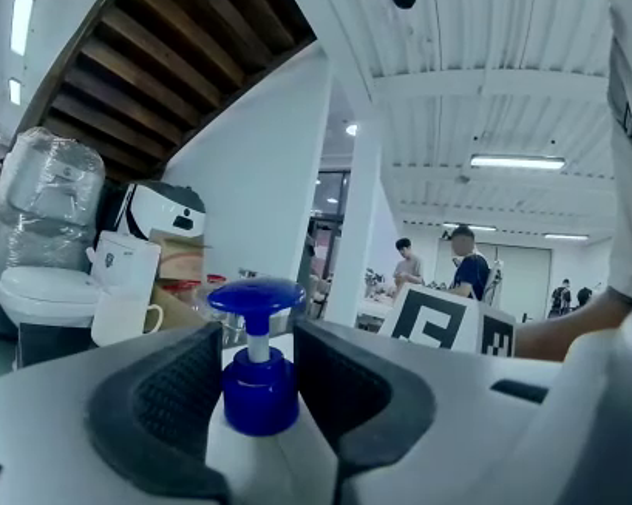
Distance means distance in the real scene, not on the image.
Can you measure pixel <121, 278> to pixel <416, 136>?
Straight line: 3326 mm.
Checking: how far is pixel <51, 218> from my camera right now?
Maybe 671 mm.
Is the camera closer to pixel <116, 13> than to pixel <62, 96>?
Yes
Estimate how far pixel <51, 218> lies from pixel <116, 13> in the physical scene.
Around 1376 mm, point to point.
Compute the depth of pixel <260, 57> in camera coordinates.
Somewhere near 1376 mm.
